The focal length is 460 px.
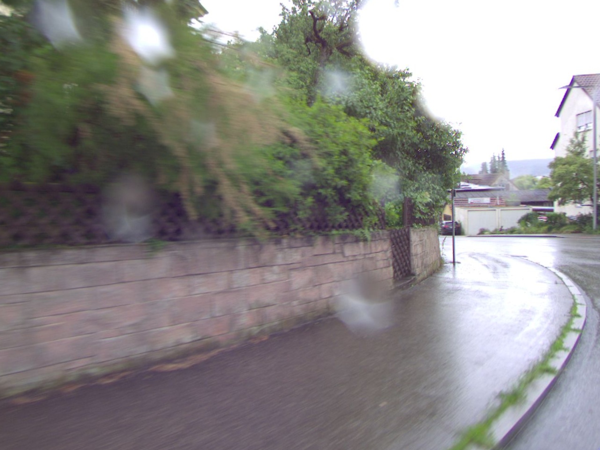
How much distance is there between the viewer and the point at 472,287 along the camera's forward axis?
8.83 metres

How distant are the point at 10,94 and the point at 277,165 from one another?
109 inches

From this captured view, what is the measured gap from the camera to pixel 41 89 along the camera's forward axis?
2.98 metres

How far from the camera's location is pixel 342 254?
6599 millimetres

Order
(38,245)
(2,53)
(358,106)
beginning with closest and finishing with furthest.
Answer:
(2,53)
(38,245)
(358,106)

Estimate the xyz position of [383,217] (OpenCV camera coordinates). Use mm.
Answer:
(1383, -131, 7980)

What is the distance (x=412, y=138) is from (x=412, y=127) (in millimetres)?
338

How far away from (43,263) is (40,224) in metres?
0.31

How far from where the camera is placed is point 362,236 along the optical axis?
707 cm

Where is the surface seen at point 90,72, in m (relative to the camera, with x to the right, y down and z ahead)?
(-1.40, -0.98, 2.95)

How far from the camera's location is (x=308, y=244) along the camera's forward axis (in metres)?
6.00

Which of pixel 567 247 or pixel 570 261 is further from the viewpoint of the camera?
pixel 567 247

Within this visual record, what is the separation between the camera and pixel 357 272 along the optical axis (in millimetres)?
6958

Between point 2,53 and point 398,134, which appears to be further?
point 398,134

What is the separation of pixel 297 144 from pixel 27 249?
332cm

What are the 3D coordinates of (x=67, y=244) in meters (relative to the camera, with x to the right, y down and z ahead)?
(-1.93, 0.16, 3.69)

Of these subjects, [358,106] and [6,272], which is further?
[358,106]

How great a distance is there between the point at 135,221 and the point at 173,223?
1.45ft

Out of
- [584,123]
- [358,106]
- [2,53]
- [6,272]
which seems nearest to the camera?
[2,53]

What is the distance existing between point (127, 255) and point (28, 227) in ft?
2.71

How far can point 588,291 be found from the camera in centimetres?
920

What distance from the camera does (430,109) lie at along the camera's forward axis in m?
10.7

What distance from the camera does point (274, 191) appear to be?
5.28m
